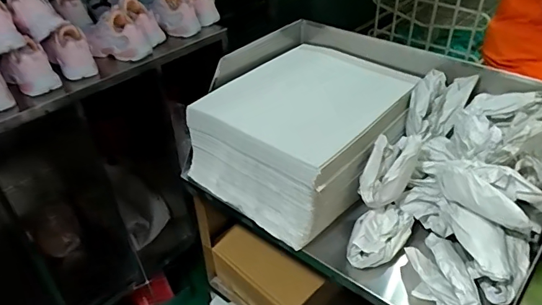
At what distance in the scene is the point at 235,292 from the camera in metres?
1.021

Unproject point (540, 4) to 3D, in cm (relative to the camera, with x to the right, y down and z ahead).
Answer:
(75.2, -41.3, 121.0)

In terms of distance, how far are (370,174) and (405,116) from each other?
0.636 feet

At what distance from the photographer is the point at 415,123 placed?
31.41 inches

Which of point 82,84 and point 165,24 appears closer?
point 82,84

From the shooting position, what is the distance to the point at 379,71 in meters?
0.884

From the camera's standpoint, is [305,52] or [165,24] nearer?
[305,52]

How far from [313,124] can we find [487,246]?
430 millimetres

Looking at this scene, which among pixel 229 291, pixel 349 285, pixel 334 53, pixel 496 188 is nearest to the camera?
pixel 496 188

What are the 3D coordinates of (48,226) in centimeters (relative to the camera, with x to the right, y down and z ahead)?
(-72.2, 24.1, 140.7)

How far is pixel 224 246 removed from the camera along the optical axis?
1.011 meters

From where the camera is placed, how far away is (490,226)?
0.618 meters

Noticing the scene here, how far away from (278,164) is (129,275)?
0.904 metres

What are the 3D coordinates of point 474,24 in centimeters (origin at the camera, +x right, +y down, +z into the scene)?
(96.3, -60.5, 204.8)

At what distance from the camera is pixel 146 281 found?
1.374 metres

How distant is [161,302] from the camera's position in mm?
1393

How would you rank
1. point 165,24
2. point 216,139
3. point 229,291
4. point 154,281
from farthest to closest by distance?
point 154,281
point 165,24
point 229,291
point 216,139

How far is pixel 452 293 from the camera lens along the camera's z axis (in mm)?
589

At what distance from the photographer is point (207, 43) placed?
3.879 feet

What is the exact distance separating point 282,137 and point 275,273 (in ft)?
1.001

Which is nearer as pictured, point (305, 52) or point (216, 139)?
point (216, 139)

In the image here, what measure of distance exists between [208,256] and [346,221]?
16.82 inches

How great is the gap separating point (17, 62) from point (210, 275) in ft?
2.105
